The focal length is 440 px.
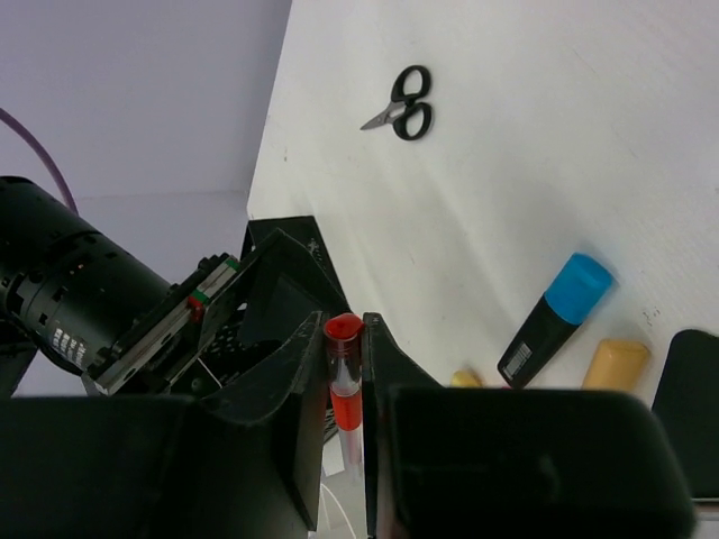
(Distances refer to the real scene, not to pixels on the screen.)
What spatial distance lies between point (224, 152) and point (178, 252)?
201 mm

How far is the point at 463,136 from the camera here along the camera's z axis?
0.32 metres

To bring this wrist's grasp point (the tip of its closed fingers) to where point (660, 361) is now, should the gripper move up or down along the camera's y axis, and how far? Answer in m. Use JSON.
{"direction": "down", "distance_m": 0.026}

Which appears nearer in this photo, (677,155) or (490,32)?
(677,155)

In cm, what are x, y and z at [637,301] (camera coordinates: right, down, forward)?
(14.1, 1.3, 22.3)

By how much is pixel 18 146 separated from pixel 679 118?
81.9 cm

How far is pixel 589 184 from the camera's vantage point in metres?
0.24

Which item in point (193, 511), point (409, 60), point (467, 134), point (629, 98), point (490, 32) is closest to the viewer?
point (193, 511)

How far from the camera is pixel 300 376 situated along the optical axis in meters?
0.09

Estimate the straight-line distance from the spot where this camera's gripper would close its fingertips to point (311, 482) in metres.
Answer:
0.07

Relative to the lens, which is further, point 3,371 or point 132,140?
point 132,140

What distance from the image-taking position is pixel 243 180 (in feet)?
2.90

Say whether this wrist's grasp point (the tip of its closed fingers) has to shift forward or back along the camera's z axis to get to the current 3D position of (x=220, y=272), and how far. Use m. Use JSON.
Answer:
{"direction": "forward", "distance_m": 0.051}

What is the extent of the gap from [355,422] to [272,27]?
64.0cm

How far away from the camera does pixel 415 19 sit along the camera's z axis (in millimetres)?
349

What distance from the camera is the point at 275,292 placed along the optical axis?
0.746ft

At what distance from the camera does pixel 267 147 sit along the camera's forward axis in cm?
72.0

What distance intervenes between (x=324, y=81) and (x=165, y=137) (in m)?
0.37

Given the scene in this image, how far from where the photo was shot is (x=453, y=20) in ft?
1.02

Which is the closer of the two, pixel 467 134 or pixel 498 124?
pixel 498 124

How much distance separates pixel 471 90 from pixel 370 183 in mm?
159

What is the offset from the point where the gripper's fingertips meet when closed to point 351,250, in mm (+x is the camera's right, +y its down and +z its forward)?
(-7, -44, 349)

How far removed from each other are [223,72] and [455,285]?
1.752 feet

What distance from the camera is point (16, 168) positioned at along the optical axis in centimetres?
68.6

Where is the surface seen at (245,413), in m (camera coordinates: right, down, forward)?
(-0.018, 0.022, 0.068)

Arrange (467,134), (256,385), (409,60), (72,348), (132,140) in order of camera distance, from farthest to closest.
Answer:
(132,140) > (409,60) > (467,134) > (72,348) > (256,385)

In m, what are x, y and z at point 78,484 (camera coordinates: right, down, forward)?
(-0.019, 0.014, 0.030)
